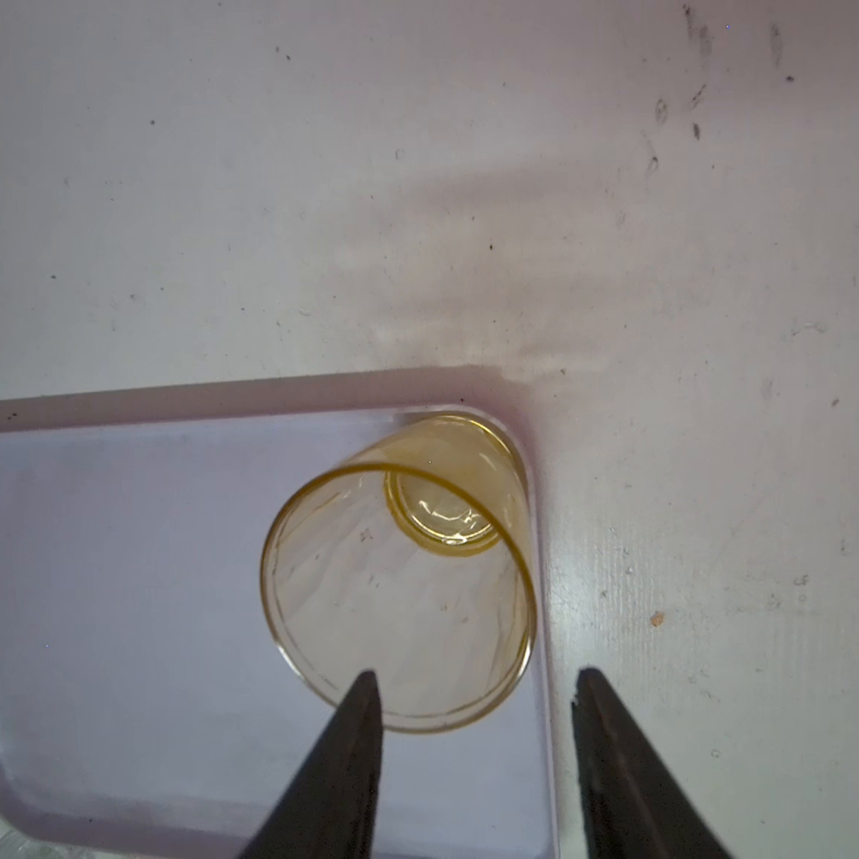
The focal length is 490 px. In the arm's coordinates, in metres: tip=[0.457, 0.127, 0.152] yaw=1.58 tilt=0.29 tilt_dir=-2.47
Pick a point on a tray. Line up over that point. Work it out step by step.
Tray: at (74, 544)
Where the gripper would land: (520, 463)
Error right in the picture ~ -0.247 m
Error up in the picture ~ -0.059 m
Picture right, in the arm's axes = (cos(yaw), sin(yaw)) = (cos(1.58), sin(1.58)) = (-0.009, 1.000)
Picture up, in the arm's axes = (-sin(yaw), cos(yaw)) = (-1.000, -0.009)
Move = error right * picture right + error up * picture up = -0.247 * (-0.009, 1.000) + (-0.059) * (-1.000, -0.009) = (0.061, -0.246) m
Goal = tip + move = (0.457, 0.127) + (0.061, -0.246) = (0.518, -0.119) m
Distance to move = sqrt(0.061**2 + (-0.246)**2) = 0.253 m
Lined up before the move (within 0.02 m)? 0.253 >= 0.02, so no
